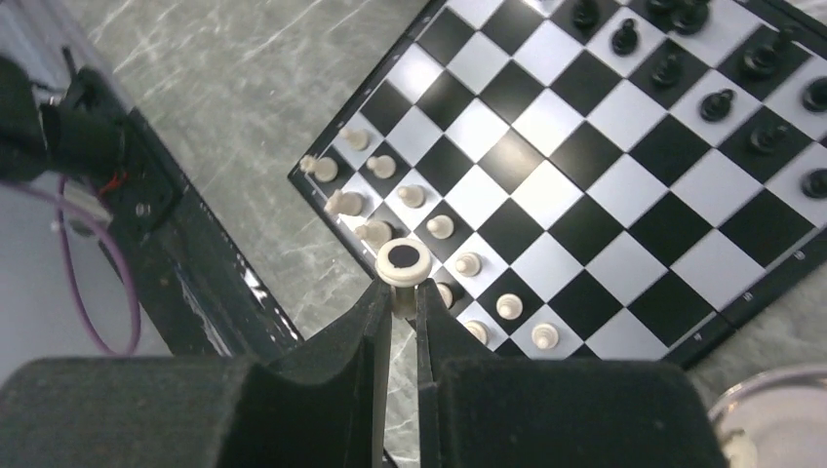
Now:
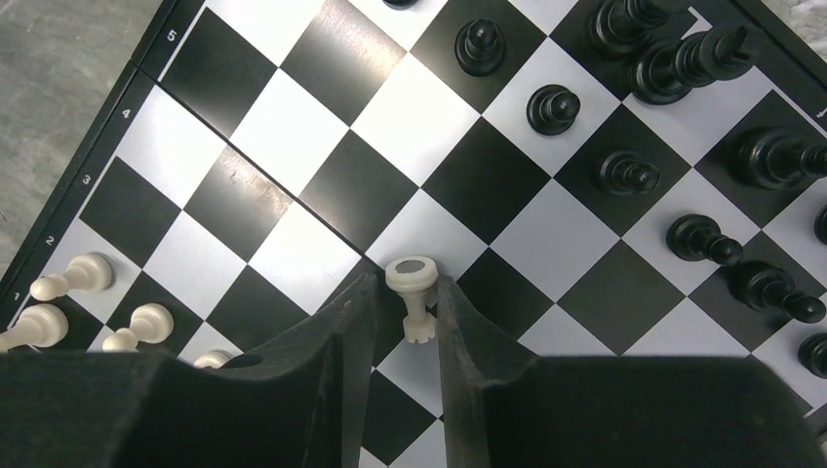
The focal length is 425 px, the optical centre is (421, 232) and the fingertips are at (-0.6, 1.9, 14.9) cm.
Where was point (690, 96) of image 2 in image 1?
[708, 24]
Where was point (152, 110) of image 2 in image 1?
[408, 56]
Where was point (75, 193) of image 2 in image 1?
[360, 98]
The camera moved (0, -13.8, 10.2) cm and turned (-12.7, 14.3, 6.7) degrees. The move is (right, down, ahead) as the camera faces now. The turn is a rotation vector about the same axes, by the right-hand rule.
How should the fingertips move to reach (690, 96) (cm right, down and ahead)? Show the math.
Same point in image 1: (708, 24)
Lens distortion: small
Corrected for the turn = (708, 24) rotated by (12.7, -14.3, -6.7) degrees = (572, -100)
Disparity in y = -100 − 96 = -196 px
Pixels from centre = -100 − 232 = -332 px
Depth = (focal length × move down − pixels from centre × move ahead) ÷ disparity = (425 × (-13.8) − (-332) × 10.2) ÷ (-196) = (-5865 − (-3386.4)) ÷ (-196) = -2478.6 ÷ (-196) = 12.6 cm
Right of the camera = (x − centre x) × depth ÷ focal length = (690 − 421) × 12.6 ÷ 425 = 8.0 cm
Down from the camera = (y − centre y) × depth ÷ focal length = (96 − 232) × 12.6 ÷ 425 = -4.0 cm
Offset = (right, down, depth) − fingertips = (8.0, -4.0, 12.6) − (-0.6, 1.9, 14.9) = (8.6, -5.9, -2.3) cm
If I closed now, would that point be between the fingertips? no
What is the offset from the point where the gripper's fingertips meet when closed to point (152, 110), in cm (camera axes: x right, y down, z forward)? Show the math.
Same point in image 1: (408, 56)
Lens distortion: small
Corrected for the turn = (408, 56) rotated by (12.7, -14.3, -6.7) degrees = (258, -71)
Disparity in y = -71 − 110 = -181 px
Pixels from centre = -71 − 232 = -303 px
Depth = (focal length × move down − pixels from centre × move ahead) ÷ disparity = (425 × (-13.8) − (-303) × 10.2) ÷ (-181) = (-5865 − (-3090.6)) ÷ (-181) = -2774.4 ÷ (-181) = 15.3 cm
Right of the camera = (x − centre x) × depth ÷ focal length = (152 − 421) × 15.3 ÷ 425 = -9.7 cm
Down from the camera = (y − centre y) × depth ÷ focal length = (110 − 232) × 15.3 ÷ 425 = -4.4 cm
Offset = (right, down, depth) − fingertips = (-9.7, -4.4, 15.3) − (-0.6, 1.9, 14.9) = (-9.1, -6.3, 0.4) cm
If I closed now, would that point be between the fingertips? no
